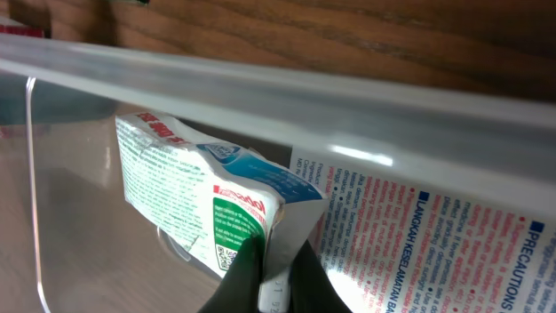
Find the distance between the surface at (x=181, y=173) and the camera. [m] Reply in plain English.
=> Looking through the camera, the surface at (x=181, y=173) is about 0.112 metres away.
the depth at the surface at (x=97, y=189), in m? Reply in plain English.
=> In camera coordinates, the surface at (x=97, y=189) has a depth of 0.225 metres.
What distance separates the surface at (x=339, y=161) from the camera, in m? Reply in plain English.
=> The camera is separated from the surface at (x=339, y=161) by 0.095 metres.
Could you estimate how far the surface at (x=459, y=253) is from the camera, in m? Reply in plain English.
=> Looking through the camera, the surface at (x=459, y=253) is about 0.081 metres away.
